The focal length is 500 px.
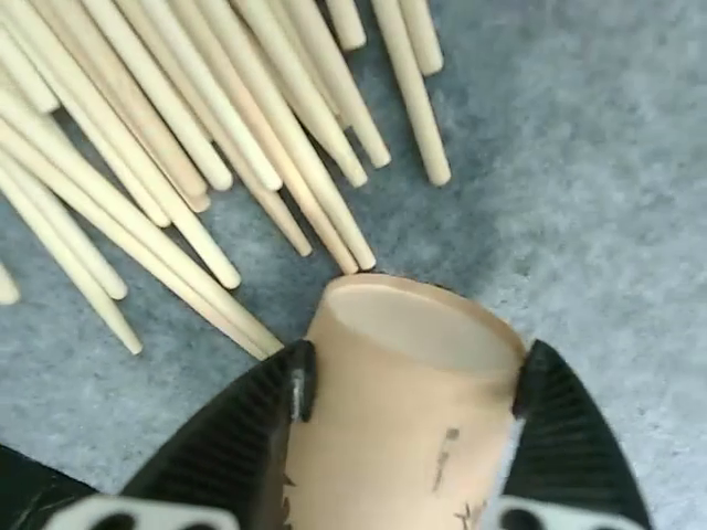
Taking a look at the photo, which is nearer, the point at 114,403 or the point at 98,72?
the point at 98,72

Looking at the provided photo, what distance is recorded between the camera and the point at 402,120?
0.397ft

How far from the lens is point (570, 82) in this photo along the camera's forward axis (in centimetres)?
11.5

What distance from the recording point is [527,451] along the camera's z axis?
0.089 m

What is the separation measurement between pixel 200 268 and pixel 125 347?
0.047 meters

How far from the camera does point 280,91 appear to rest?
0.113 meters

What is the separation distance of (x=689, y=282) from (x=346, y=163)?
0.101 m

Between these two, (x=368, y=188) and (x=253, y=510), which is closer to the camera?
(x=253, y=510)

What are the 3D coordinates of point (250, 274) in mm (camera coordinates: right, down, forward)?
(-34, 3, 144)

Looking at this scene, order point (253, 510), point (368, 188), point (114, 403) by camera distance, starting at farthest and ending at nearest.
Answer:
point (114, 403)
point (368, 188)
point (253, 510)

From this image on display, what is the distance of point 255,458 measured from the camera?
3.55 inches

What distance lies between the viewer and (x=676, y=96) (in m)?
0.116

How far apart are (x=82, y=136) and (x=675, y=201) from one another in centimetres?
14.9

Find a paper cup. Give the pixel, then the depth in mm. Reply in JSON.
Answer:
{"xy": [409, 364], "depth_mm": 104}

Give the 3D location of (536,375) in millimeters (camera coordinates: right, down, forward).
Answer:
(37, 24, 108)

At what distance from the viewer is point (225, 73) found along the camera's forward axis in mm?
110

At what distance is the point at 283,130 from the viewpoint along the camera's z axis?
116 millimetres

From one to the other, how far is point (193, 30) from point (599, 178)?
101mm
